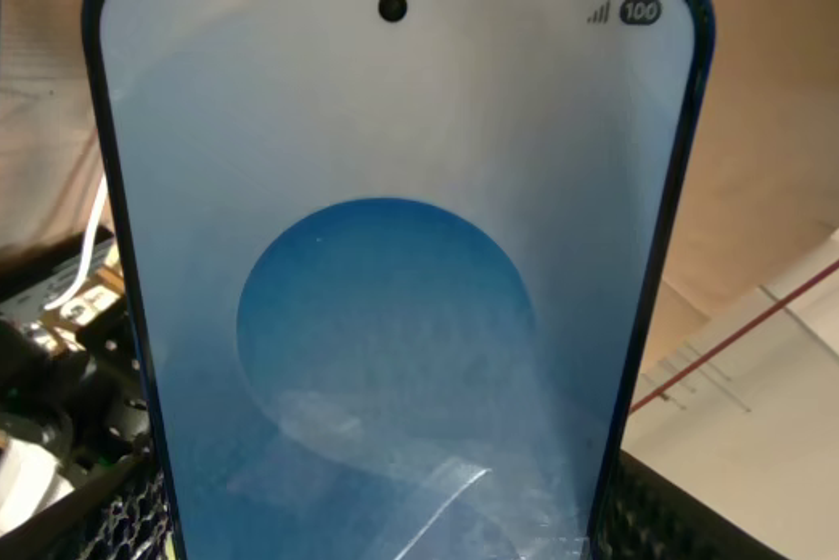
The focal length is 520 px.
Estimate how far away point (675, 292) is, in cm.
81.8
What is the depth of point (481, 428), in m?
0.082
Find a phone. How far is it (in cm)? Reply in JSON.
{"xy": [397, 161], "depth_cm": 6.8}
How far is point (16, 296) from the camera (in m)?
0.503
